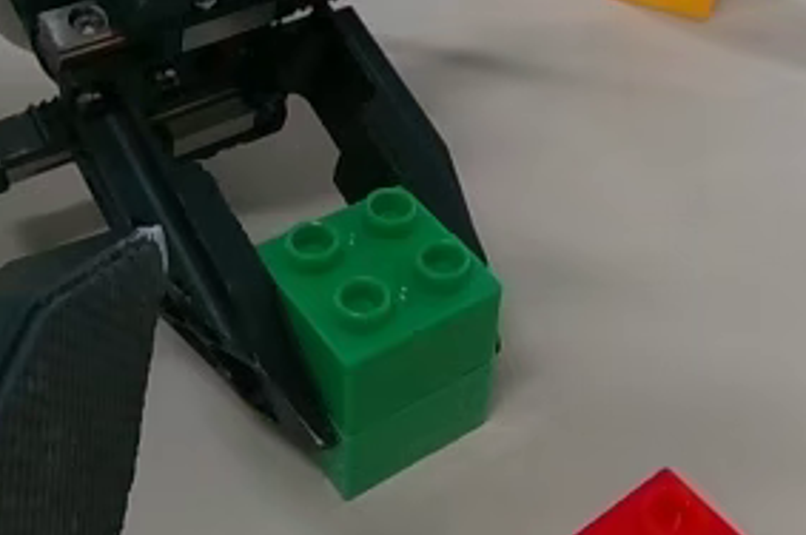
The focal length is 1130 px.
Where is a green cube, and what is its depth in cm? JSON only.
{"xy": [383, 328], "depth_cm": 17.6}
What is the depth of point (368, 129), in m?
0.22
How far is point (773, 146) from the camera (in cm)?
26.5
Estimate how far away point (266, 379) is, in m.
0.18
